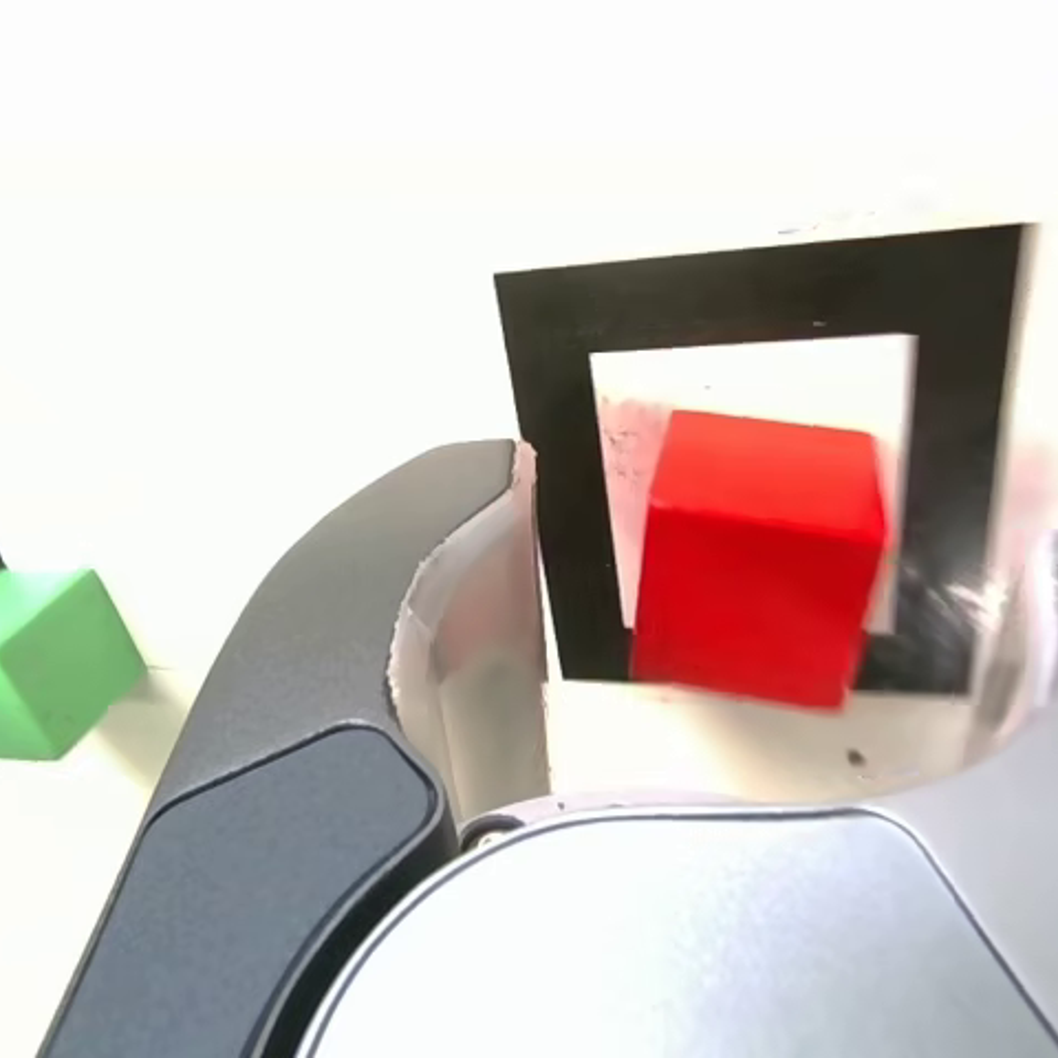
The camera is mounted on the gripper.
Should I tell a person facing the camera to turn to their left from the green cube located at 16,657 to find the red cube located at 757,549? Format: JSON
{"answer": "yes"}
Moving sideways at a steady speed, the green cube located at 16,657 would exit the picture quickest by heading which way, right or left? Format: JSON
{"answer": "left"}
